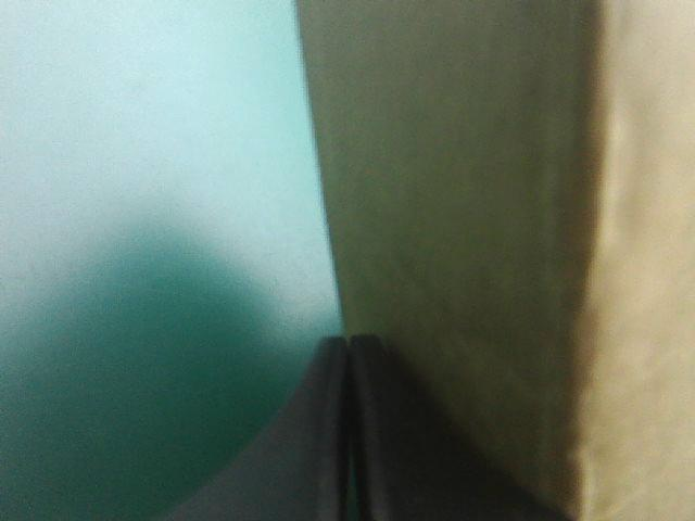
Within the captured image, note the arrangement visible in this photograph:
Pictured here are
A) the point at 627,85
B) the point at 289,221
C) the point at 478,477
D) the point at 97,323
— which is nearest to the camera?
the point at 627,85

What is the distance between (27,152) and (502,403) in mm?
335

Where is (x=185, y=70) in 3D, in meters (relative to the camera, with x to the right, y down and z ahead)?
(-0.127, -0.132, 0.435)

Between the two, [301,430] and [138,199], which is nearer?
[301,430]

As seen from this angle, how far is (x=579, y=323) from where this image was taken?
0.053 meters

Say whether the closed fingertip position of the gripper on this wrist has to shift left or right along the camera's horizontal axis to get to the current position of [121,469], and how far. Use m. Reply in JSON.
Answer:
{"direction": "left", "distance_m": 0.122}

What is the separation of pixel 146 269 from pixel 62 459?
11.7 centimetres

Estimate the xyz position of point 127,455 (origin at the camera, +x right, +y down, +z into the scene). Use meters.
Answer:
(-0.119, 0.122, 0.299)

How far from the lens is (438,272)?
7.7cm

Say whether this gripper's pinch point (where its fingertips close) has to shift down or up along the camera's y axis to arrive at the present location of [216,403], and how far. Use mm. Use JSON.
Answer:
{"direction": "down", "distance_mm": 78}

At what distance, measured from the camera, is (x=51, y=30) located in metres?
0.362

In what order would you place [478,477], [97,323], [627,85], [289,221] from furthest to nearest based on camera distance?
[289,221]
[97,323]
[478,477]
[627,85]

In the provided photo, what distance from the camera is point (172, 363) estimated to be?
1.104ft

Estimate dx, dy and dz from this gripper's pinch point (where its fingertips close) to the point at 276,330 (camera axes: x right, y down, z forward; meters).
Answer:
(-0.052, 0.041, 0.283)

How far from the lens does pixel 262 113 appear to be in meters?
0.481

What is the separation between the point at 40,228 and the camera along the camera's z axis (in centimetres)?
31.1

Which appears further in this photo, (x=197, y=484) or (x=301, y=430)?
(x=197, y=484)

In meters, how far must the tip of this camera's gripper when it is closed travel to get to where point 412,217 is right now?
0.052

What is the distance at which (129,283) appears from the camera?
1.104ft

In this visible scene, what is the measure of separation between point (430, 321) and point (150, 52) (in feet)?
1.311

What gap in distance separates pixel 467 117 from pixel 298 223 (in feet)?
1.326

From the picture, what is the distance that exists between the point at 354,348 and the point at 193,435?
0.854 ft

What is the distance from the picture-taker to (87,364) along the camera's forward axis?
0.989ft

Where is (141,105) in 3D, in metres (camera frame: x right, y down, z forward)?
(-0.146, -0.093, 0.392)

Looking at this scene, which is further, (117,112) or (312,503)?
(117,112)

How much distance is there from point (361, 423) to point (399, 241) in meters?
0.030

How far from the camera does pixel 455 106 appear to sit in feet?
0.207
